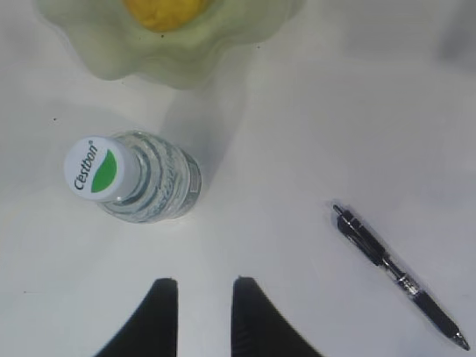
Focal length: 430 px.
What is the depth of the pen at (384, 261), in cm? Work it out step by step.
Physical size ~ 14.0 cm
Opposite edges: (337, 214), (469, 346)
Size in pixels = sqrt((469 - 337)**2 + (346 - 214)**2) = 187 px
Depth = focal length * physical size / size in pixels = 430 * 14.0 / 187 = 32.2 cm
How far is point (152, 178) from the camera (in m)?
0.237
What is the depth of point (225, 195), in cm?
37.3
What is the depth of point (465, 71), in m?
0.340
